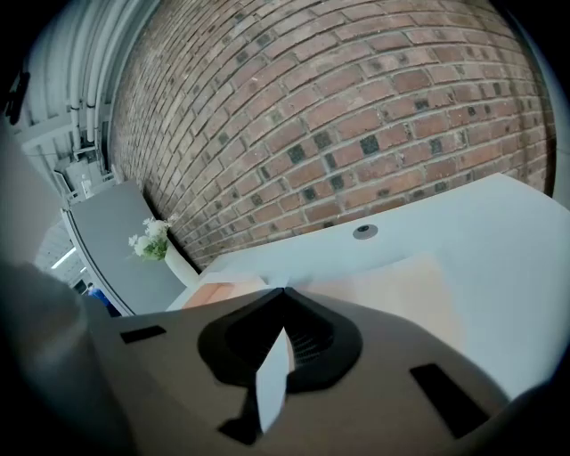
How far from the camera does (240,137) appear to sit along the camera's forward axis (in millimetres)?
364

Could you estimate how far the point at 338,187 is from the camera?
0.352m

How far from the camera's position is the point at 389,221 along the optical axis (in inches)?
10.89

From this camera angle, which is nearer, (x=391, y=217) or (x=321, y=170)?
(x=391, y=217)

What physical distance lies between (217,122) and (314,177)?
371 mm

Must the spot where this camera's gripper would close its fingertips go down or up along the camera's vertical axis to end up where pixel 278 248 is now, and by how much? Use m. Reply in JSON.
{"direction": "down", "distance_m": 0.028}

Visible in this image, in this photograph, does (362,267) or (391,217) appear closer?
(362,267)

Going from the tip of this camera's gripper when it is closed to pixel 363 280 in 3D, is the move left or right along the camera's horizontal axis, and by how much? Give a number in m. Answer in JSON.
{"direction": "right", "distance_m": 0.135}

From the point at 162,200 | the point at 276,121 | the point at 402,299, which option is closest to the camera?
the point at 402,299

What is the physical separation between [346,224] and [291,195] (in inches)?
7.25

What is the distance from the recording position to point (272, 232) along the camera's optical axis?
509 millimetres

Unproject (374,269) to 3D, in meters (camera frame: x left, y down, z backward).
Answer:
(-0.152, 0.077, -0.200)

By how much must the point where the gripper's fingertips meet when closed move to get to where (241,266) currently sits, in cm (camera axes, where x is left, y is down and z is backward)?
(15.3, 10.2, -36.2)

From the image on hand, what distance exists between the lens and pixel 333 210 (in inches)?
15.32

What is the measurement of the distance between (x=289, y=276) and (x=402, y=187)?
37.4 centimetres

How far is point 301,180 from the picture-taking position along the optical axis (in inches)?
14.85

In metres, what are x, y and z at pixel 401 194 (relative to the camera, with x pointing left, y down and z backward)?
(-0.317, -0.082, -0.297)

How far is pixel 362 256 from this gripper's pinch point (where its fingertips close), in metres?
0.206

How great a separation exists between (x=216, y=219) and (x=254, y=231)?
7.99 inches

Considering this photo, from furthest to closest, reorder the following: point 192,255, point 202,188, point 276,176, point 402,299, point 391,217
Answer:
point 192,255, point 202,188, point 276,176, point 391,217, point 402,299

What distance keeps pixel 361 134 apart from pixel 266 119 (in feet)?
0.827

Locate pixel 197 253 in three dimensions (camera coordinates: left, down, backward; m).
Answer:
(0.623, 0.204, -0.843)

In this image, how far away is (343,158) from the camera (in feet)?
1.021

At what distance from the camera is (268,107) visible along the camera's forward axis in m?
0.297

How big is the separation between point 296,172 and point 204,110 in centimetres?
40.1

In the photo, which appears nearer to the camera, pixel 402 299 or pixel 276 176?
pixel 402 299

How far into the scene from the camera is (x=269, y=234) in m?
0.521
